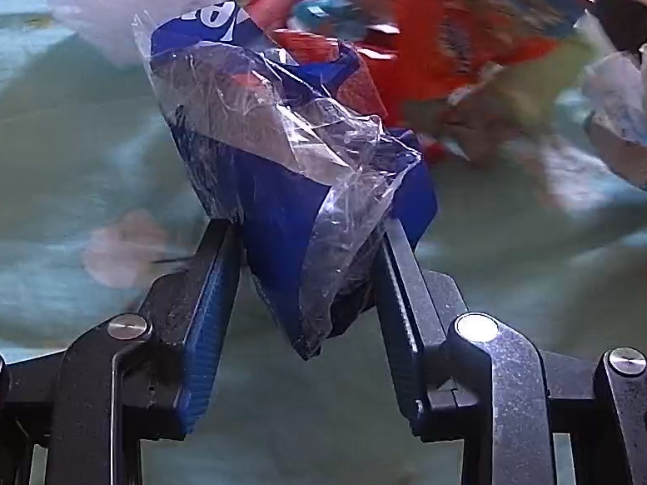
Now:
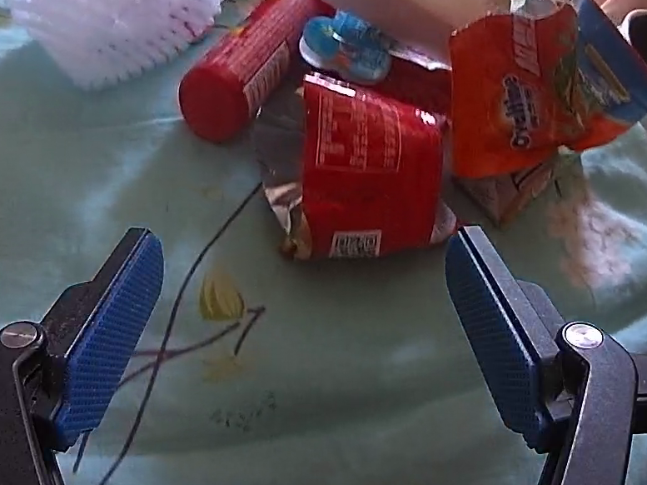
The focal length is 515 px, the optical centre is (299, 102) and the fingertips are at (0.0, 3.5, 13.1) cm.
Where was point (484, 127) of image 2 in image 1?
[430, 61]
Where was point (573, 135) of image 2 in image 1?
[503, 52]
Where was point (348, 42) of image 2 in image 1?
[331, 16]
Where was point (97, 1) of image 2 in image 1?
out of view
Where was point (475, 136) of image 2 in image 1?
[423, 68]
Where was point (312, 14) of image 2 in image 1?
out of view
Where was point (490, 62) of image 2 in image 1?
[428, 9]
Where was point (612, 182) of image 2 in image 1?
[581, 131]
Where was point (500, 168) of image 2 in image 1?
[446, 91]
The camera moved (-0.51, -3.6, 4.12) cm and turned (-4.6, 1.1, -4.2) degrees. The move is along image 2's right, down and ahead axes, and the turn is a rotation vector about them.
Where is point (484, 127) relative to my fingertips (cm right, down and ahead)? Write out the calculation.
In image 1: (430, 61)
Lens distortion: small
Corrected for the turn = (430, 61) rotated by (4.6, -1.1, 4.2) degrees = (425, 29)
Shift in y = 29 − 127 = -98 px
Pixels from centre = 29 − 102 = -73 px
Depth = (focal length × move down − pixels from centre × move ahead) / shift = (515 × (-3.6) − (-73) × 4.12) / (-98) = (-1854 − (-300.76)) / (-98) = -1553.24 / (-98) = 15.8 cm
Right of the camera ≈ 6.0 cm
Down from the camera ≈ 0.8 cm
From the fingertips = (right, down, depth) − fingertips = (6.0, 0.8, 15.8) − (0.0, 3.5, 13.1) = (6.0, -2.7, 2.7) cm
Would closing now pinch that exact spot? no
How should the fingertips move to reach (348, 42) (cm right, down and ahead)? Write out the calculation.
In image 1: (331, 16)
Lens distortion: small
Corrected for the turn = (331, 16) rotated by (4.6, -1.1, 4.2) degrees = (329, -25)
Shift in y = -25 − 42 = -67 px
Pixels from centre = -25 − 102 = -127 px
Depth = (focal length × move down − pixels from centre × move ahead) / shift = (515 × (-3.6) − (-127) × 4.12) / (-67) = (-1854 − (-523.24)) / (-67) = -1330.76 / (-67) = 19.9 cm
Right of the camera = (x − centre x) × depth / focal length = (348 − 299) × 19.9 / 515 = 1.9 cm
Down from the camera = (y − centre y) × depth / focal length = (42 − 102) × 19.9 / 515 = -2.3 cm
From the fingertips = (right, down, depth) − fingertips = (1.9, -2.3, 19.9) − (0.0, 3.5, 13.1) = (1.9, -5.8, 6.8) cm
Would closing now pinch that exact spot? no
